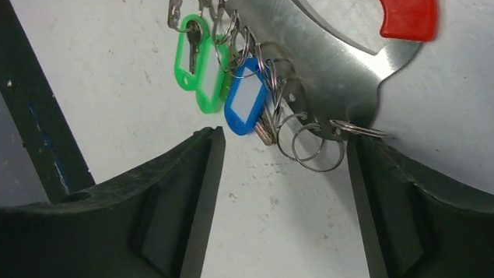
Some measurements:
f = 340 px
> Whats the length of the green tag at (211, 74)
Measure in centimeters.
Roughly 4.1 cm
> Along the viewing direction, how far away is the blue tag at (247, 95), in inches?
Roughly 7.0 in
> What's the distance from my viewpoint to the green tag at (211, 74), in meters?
Roughly 0.194 m
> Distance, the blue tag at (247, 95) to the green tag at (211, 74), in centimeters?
Roughly 3.1 cm
